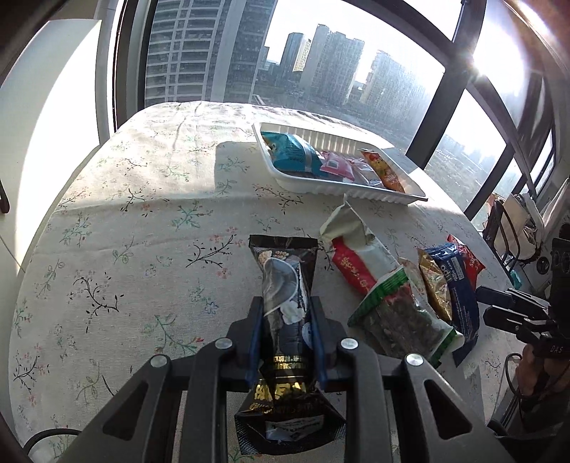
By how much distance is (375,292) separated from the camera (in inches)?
5.22

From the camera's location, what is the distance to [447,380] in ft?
0.43

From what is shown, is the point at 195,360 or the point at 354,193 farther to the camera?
the point at 354,193

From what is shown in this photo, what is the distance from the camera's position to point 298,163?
0.28 metres

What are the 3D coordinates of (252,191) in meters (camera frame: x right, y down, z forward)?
(-0.037, -0.061, 0.240)

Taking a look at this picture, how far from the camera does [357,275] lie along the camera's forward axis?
0.548 feet

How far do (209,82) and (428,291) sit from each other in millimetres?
708

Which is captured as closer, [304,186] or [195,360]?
[195,360]

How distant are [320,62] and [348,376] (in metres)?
0.77

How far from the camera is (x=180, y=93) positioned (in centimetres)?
47.8

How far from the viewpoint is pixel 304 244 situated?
0.498 feet

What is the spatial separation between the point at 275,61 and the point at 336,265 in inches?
25.15

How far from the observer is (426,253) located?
0.19m

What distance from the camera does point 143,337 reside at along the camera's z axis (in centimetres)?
11.2

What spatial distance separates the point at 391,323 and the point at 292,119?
0.54 metres

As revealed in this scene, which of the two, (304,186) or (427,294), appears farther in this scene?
(304,186)

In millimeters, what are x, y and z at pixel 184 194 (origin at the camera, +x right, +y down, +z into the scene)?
(-108, -54, 211)

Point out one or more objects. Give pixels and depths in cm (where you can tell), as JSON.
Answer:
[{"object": "flowered tablecloth", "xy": [143, 221], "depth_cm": 17.4}, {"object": "black snack packet", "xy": [287, 285], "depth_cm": 11.4}, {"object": "window", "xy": [321, 61]}]
